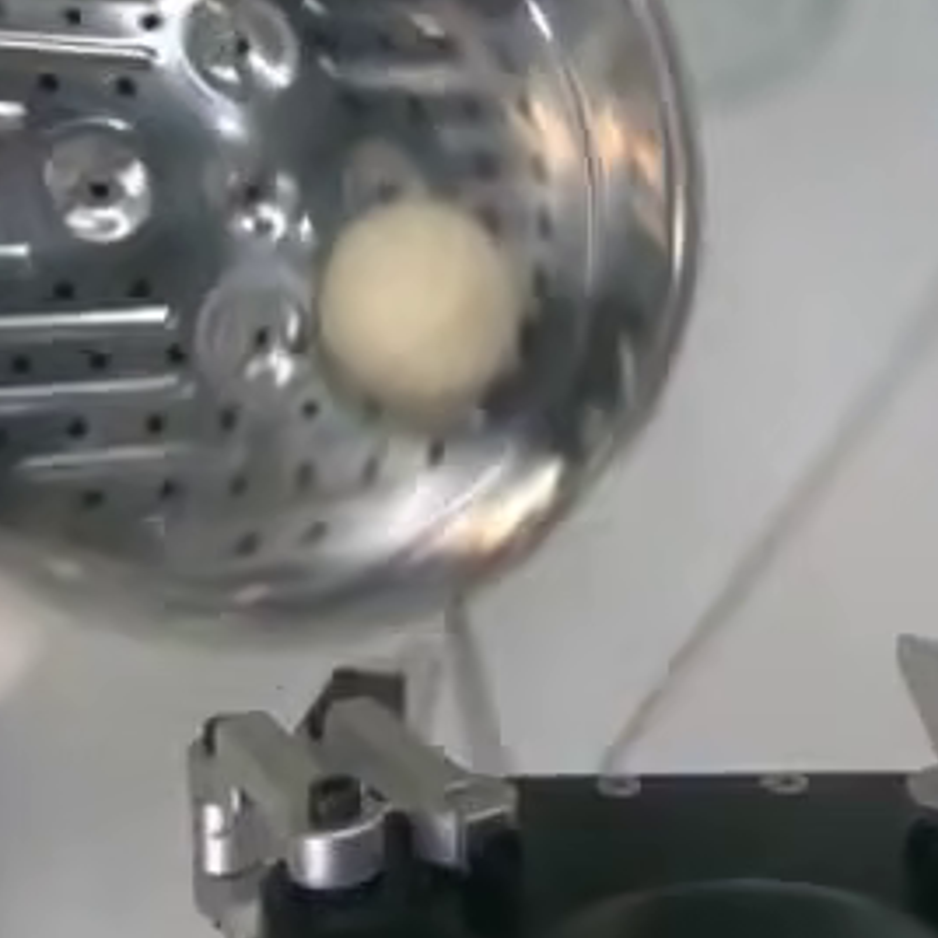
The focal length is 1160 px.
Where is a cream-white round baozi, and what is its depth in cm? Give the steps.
Position in the image: (418, 299)
Endpoints: (338, 241), (498, 372)
Span in pixels = sqrt((498 - 338)**2 + (372 - 241)**2) = 207 px
True span ~ 7.4 cm
Depth = focal length * true span / span in pixels = 1160 * 7.4 / 207 = 41.5 cm
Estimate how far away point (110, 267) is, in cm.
38.8
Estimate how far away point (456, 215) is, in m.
0.43
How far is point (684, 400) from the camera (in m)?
0.69
